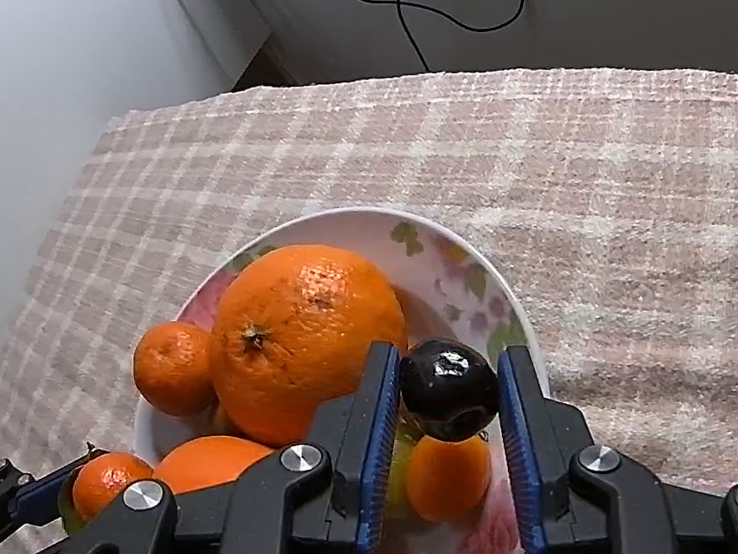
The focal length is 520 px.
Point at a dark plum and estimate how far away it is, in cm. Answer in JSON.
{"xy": [448, 389], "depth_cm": 11.3}
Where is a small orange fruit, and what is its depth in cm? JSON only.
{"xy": [448, 476], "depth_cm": 13.2}
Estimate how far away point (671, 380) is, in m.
0.158
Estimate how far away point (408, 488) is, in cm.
13.9
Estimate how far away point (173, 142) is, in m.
0.371
